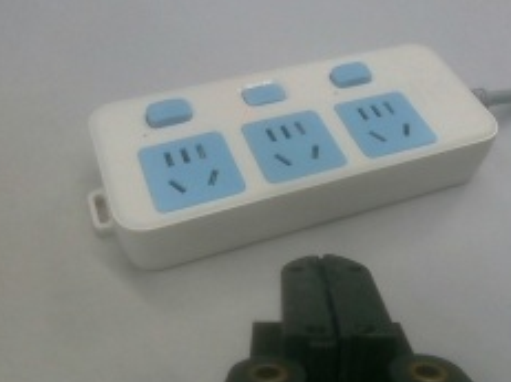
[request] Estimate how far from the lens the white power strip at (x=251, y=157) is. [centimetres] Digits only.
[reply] 18.8
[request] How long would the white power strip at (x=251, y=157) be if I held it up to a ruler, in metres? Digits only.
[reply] 0.177
